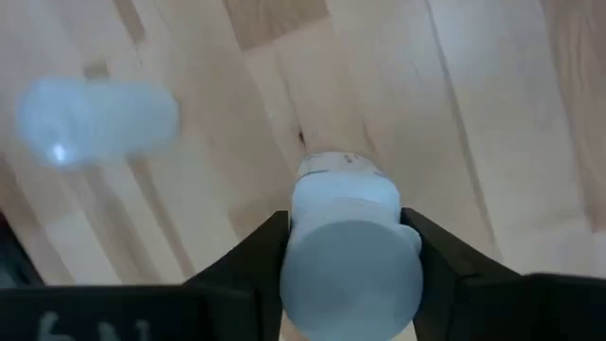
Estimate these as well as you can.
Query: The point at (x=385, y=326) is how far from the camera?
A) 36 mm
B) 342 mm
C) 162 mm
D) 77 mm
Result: D) 77 mm
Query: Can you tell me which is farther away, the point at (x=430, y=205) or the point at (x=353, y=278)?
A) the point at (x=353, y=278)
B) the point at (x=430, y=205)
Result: B) the point at (x=430, y=205)
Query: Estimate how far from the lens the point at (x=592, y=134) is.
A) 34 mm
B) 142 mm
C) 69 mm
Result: B) 142 mm
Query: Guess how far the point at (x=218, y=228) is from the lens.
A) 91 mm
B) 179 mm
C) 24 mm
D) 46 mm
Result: B) 179 mm
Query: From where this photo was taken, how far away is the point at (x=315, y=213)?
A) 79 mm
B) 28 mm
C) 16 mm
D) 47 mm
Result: A) 79 mm
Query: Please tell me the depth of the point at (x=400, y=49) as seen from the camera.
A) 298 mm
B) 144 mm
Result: B) 144 mm
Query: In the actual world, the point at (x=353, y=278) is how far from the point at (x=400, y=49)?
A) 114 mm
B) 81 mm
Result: A) 114 mm
